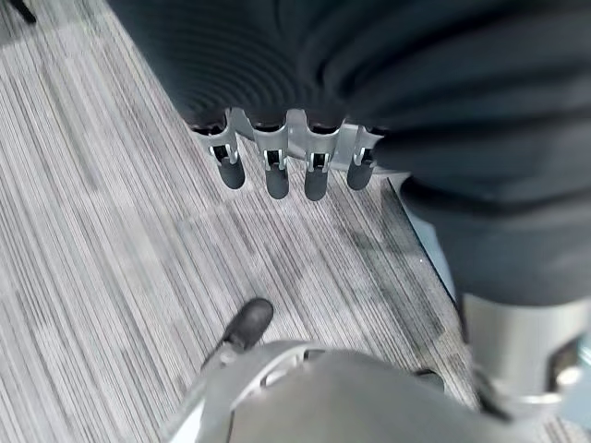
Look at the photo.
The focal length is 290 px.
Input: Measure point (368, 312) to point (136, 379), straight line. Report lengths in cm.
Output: 44.9
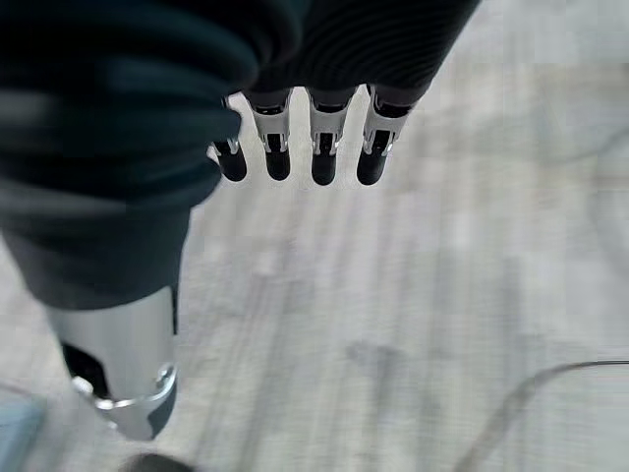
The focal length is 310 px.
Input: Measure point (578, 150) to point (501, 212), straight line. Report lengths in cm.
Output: 22.7
